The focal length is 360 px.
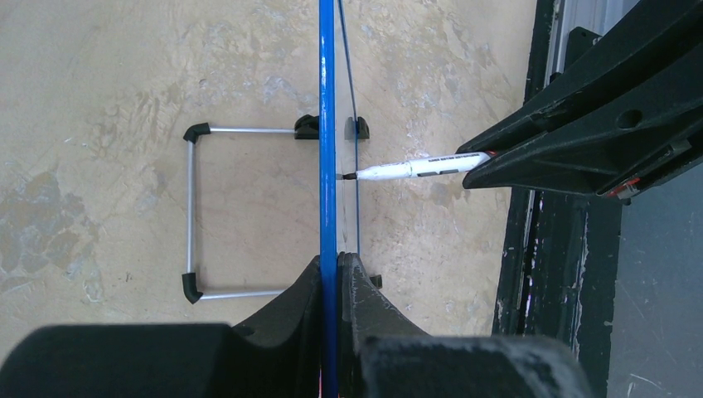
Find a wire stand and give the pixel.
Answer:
(192, 211)

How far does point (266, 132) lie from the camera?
1.118ft

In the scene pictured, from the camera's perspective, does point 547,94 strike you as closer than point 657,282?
Yes

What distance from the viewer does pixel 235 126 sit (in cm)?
33.6

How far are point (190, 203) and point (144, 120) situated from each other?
86mm

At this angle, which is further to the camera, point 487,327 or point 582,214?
point 582,214

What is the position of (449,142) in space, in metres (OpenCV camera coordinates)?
(0.102, -0.066, 0.392)

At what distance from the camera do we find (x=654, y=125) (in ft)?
0.489

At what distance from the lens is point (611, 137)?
15.8 centimetres

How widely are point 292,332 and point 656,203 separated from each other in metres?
0.540

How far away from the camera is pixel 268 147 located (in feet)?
1.118

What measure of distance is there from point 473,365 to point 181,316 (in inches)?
12.78

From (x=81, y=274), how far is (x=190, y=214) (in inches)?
3.75

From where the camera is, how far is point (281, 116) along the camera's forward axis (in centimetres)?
34.9

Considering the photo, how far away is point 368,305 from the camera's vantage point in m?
0.090

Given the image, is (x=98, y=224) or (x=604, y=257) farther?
(x=604, y=257)

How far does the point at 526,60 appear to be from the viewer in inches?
17.16

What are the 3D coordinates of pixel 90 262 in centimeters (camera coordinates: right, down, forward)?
(-22.0, 5.0, 29.1)
